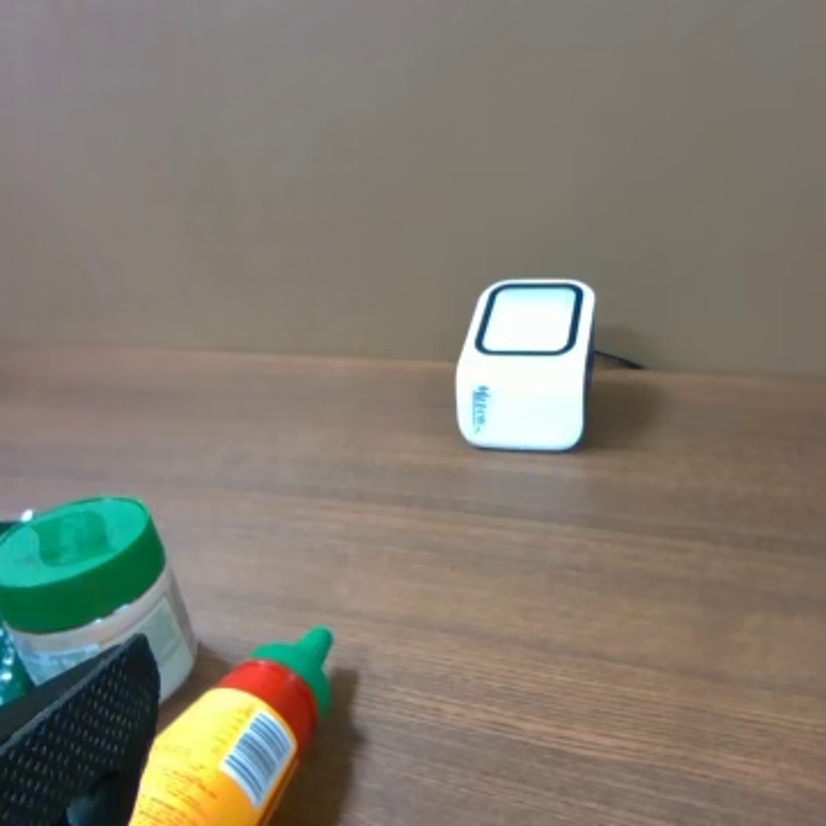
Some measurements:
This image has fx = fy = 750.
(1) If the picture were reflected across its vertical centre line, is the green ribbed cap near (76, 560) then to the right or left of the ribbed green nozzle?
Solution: Right.
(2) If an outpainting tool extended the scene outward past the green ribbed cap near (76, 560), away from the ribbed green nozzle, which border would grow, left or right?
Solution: Left.
